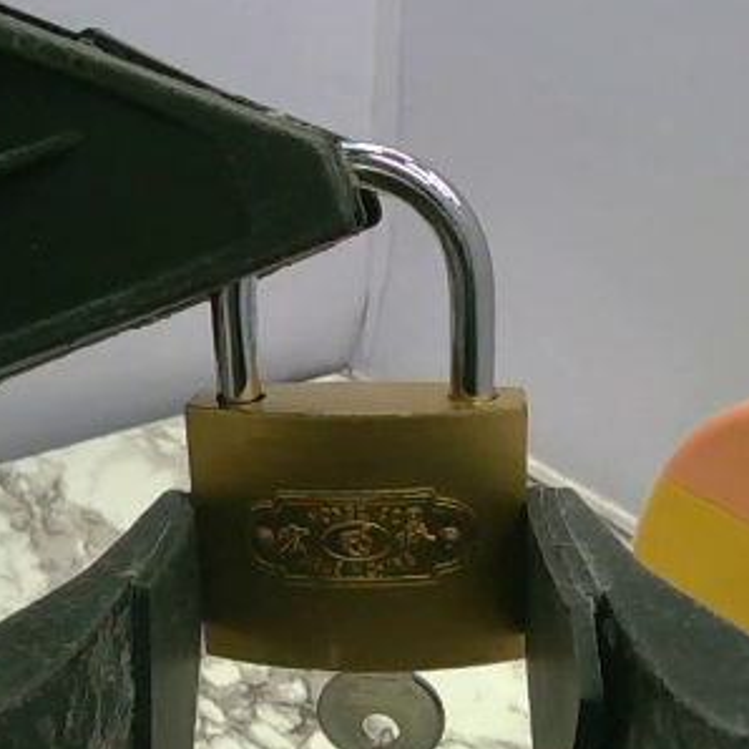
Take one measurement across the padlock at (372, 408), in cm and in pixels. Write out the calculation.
Actual size ≈ 4.6 cm
Edge pixels: (187, 408), (524, 408)
Apparent size = 524 − 187 = 337 px
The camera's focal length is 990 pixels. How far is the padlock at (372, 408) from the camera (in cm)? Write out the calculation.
Depth = focal length × actual size / apparent size = 990 × 4.6 / 337 = 13.5 cm
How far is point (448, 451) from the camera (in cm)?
13.3
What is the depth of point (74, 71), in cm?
12.1
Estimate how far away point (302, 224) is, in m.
0.125
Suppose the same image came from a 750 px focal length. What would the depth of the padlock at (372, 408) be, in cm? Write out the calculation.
Depth = focal length × actual size / apparent size = 750 × 4.6 / 337 = 10.2 cm
